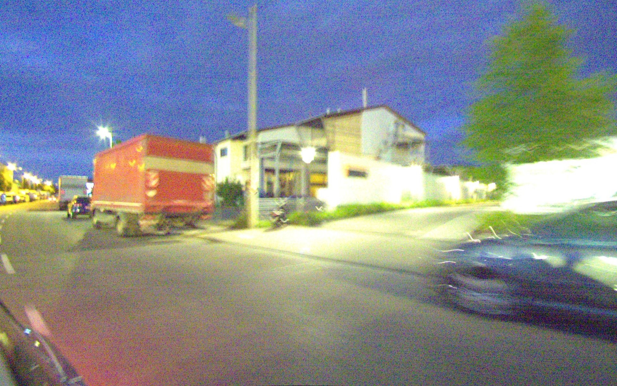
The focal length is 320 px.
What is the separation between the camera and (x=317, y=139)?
41.5 m

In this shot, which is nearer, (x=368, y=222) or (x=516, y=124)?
(x=516, y=124)

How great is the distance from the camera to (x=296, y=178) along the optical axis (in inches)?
1640

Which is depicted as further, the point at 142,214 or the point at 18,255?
the point at 142,214

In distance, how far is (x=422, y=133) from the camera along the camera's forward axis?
1828 inches

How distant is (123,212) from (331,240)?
798 centimetres

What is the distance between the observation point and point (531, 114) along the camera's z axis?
10.3 m

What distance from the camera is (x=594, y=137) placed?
10777 millimetres

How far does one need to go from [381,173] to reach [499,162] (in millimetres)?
11115

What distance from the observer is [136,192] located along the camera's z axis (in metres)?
10.8

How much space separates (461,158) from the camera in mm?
13566

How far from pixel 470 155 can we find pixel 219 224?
12.1 metres

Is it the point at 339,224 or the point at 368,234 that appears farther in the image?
the point at 339,224

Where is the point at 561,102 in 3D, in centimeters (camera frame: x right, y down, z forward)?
(898, -303, 1119)

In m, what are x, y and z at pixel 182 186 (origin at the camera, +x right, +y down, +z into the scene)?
(-4.30, -0.18, 11.39)

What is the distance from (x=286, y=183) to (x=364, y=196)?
20.6m

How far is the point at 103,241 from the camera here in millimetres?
11064

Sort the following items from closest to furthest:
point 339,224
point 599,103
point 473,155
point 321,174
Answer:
point 599,103 → point 473,155 → point 339,224 → point 321,174

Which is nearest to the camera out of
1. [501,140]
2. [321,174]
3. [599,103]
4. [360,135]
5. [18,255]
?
[18,255]

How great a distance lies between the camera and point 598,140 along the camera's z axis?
11.3 m

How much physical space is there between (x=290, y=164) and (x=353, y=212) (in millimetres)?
20962

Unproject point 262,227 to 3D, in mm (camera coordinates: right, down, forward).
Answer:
(-1917, 1615, 14916)

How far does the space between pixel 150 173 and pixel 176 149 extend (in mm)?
1232
